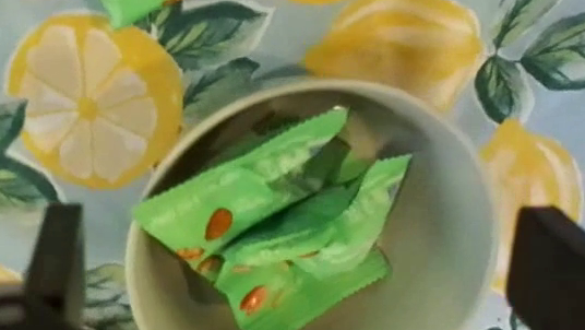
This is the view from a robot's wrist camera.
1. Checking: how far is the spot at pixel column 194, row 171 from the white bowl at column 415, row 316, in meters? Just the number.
0.109
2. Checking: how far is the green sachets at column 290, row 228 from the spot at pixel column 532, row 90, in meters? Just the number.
0.137
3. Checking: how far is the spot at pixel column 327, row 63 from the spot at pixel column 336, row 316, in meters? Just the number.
0.113
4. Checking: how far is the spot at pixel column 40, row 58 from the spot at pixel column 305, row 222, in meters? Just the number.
0.128
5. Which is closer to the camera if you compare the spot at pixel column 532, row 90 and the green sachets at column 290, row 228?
green sachets at column 290, row 228
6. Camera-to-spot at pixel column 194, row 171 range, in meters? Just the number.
0.327
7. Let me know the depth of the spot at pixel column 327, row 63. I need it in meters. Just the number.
0.353
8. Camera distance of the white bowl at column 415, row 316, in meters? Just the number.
0.346
